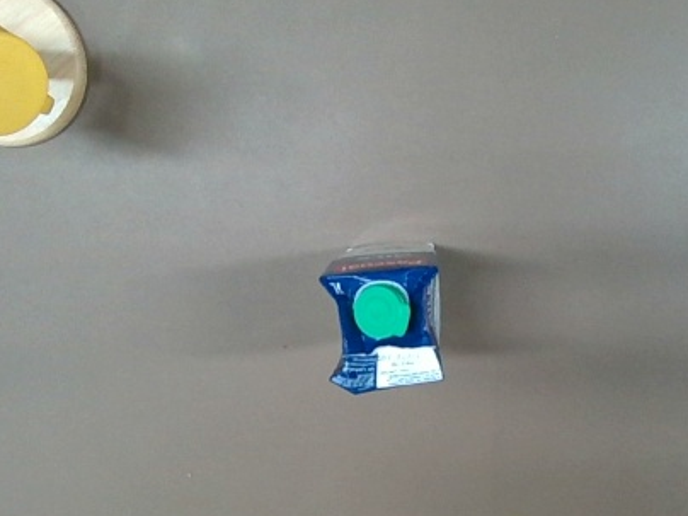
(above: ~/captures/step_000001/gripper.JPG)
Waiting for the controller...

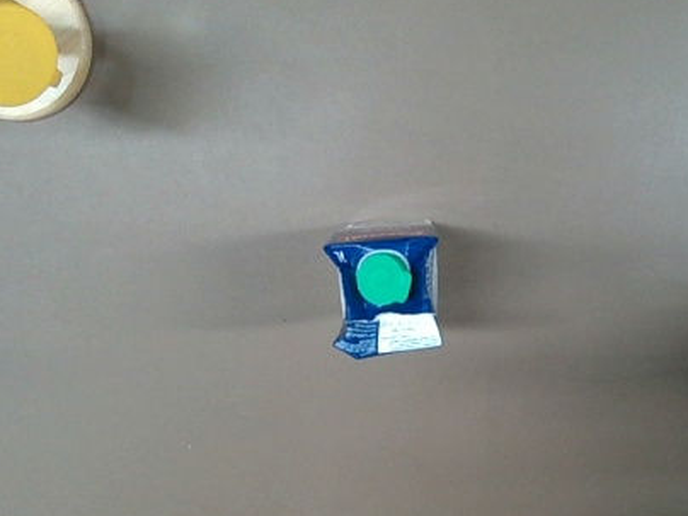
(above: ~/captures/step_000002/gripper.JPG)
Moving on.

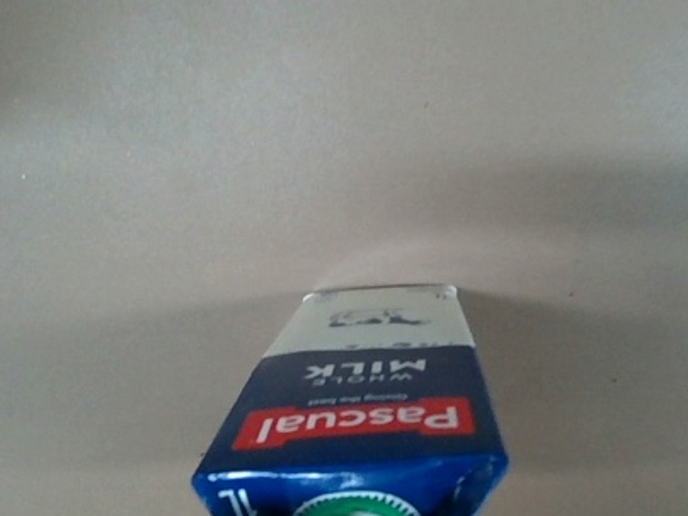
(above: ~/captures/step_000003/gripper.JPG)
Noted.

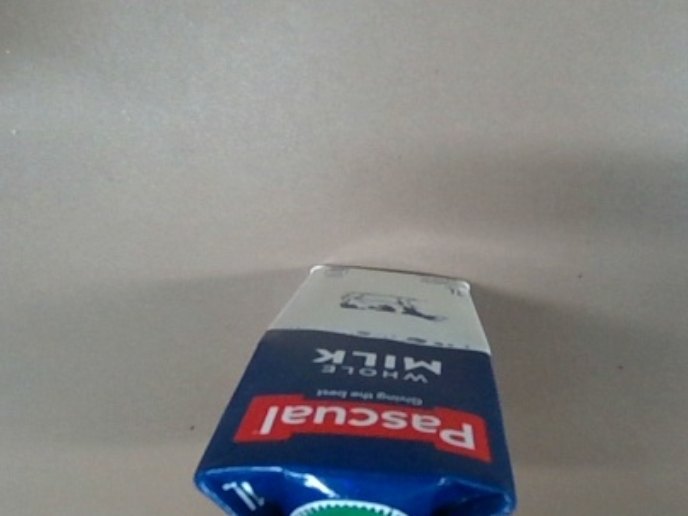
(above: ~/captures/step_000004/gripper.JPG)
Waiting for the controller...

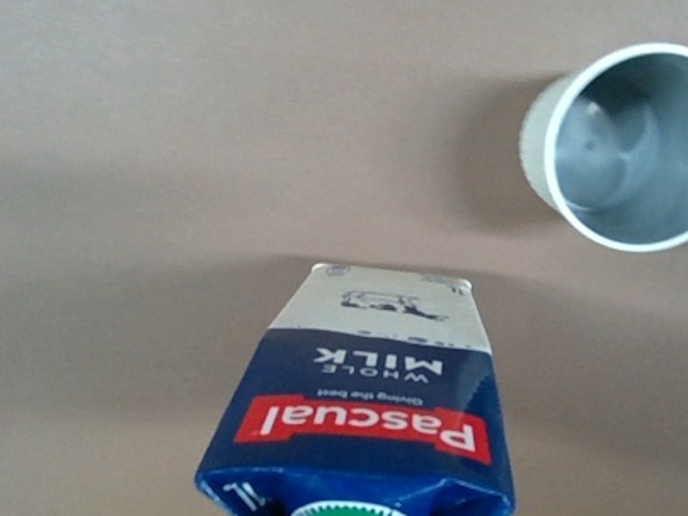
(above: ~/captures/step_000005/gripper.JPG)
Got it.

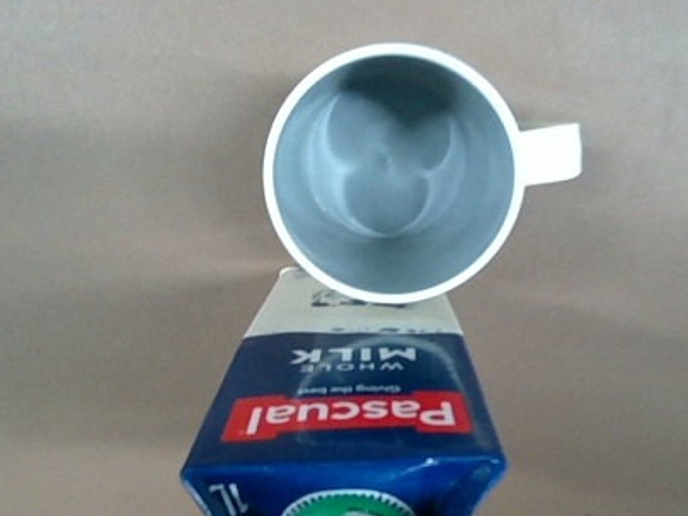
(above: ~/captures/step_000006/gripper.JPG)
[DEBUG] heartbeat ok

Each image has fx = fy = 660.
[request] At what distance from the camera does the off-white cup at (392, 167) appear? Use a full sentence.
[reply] Along the camera's viewing axis, the off-white cup at (392, 167) is 30.2 cm out.
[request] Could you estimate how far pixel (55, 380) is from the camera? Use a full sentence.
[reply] In this image, the depth of pixel (55, 380) is roughly 33.8 cm.
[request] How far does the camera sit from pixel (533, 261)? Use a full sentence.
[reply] Pixel (533, 261) is at a depth of 31.2 cm.
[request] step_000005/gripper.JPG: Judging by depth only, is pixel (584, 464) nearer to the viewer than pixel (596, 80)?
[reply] no
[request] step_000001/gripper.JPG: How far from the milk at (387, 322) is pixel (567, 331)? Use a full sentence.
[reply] The straight-line distance between pixel (567, 331) and the milk at (387, 322) is 26.2 cm.
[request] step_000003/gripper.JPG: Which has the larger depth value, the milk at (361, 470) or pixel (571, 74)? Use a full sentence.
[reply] In terms of distance to the camera, between the milk at (361, 470) and pixel (571, 74) the larger belongs to pixel (571, 74).
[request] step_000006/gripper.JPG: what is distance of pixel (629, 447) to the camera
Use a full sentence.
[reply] Measured from the camera, pixel (629, 447) is 33.1 cm away.
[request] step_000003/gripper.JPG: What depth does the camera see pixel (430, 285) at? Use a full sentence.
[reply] The photo places pixel (430, 285) at a depth of 32.4 cm.
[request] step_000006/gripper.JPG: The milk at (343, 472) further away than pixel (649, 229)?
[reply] no
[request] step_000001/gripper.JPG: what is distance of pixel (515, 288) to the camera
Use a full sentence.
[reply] Seen from the camera, pixel (515, 288) lies at a depth of 57.1 cm.
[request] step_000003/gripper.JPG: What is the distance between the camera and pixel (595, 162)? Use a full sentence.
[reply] The photo places pixel (595, 162) at a depth of 30.9 cm.
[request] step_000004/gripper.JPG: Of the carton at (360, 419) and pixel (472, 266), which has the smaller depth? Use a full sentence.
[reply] Checking the carton at (360, 419) against pixel (472, 266), the one with less depth is the carton at (360, 419).
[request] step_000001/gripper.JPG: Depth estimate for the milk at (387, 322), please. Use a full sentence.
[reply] The depth of the milk at (387, 322) is 37.6 cm.
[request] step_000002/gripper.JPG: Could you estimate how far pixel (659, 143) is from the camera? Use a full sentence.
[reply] Pixel (659, 143) lies at roughly 56.6 cm from the camera.
